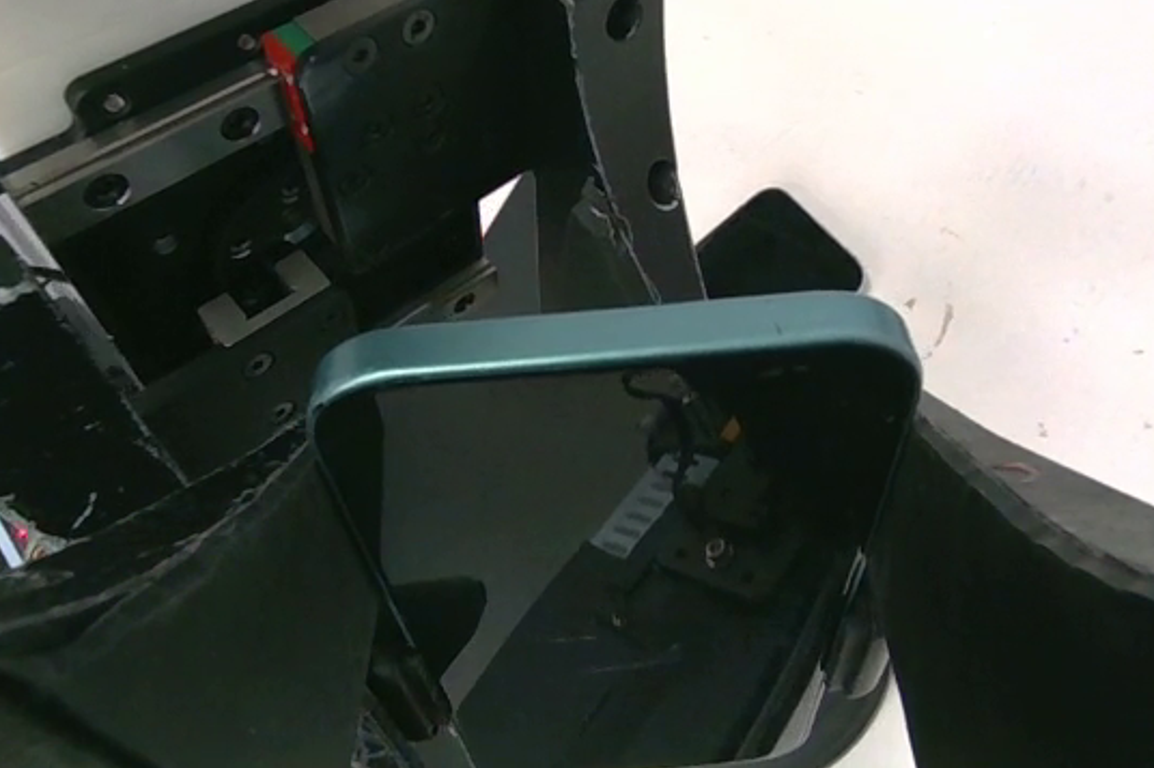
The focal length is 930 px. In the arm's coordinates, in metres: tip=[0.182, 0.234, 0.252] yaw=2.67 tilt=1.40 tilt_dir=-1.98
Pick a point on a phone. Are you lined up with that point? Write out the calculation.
Phone: at (608, 472)
Spot straight below the gripper: (853, 606)
Error right in the picture ≈ 0.005 m, after correcting for the viewing angle (in raw pixels, the point is left of the landing spot)
Error up in the picture ≈ -0.020 m, after correcting for the viewing angle (in raw pixels, the point is above the landing spot)
Picture right, in the arm's axes = (cos(yaw), sin(yaw)) = (cos(2.67), sin(2.67)) = (-0.891, 0.454)
Picture up, in the arm's axes = (-sin(yaw), cos(yaw)) = (-0.454, -0.891)
Move = error right × picture right + error up × picture up = 0.005 × (-0.891, 0.454) + (-0.020) × (-0.454, -0.891) = (0.005, 0.020) m
Goal = tip + move = (0.182, 0.234) + (0.005, 0.020) = (0.187, 0.254) m
Length of the move = √(0.005² + 0.020²) = 0.021 m
Lined up (within 0.02 m)? 0.021 ≥ 0.02, so no
